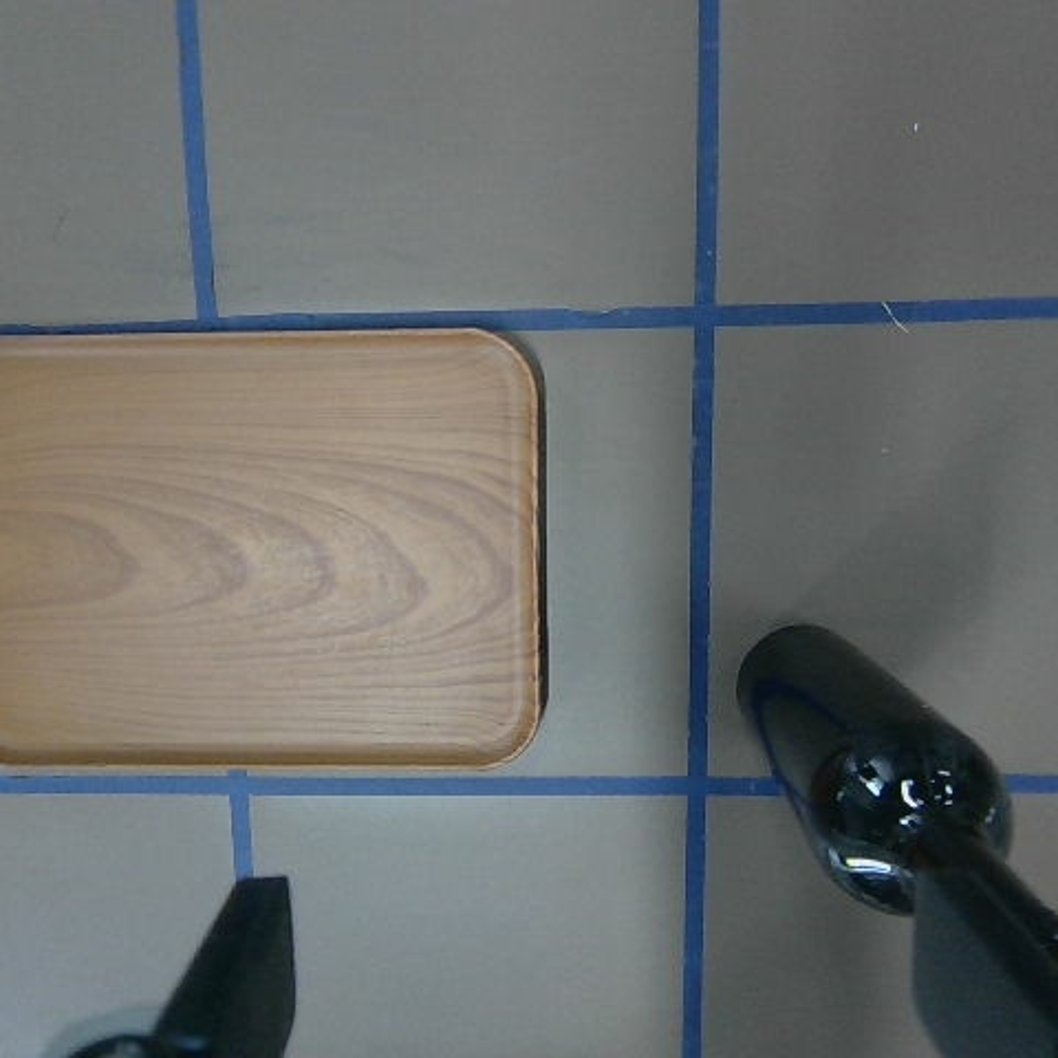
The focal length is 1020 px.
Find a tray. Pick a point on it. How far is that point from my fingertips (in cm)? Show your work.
Where the fingertips would meet: pixel (596, 899), depth ≈ 16.0 cm
Tray: pixel (225, 549), depth ≈ 52.1 cm
Ahead = object depth - fingertip depth = 52.1 - 16.0 = 36.1 cm
Right of the fingertips ≈ -16.1 cm
Down from the fingertips ≈ -4.9 cm
Total distance = √(ahead² + right² + down²) = √(36.1² + (-16.1)² + (-4.9)²) = 39.8 cm
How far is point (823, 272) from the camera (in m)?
0.487
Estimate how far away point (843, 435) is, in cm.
50.0
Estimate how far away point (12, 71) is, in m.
0.486
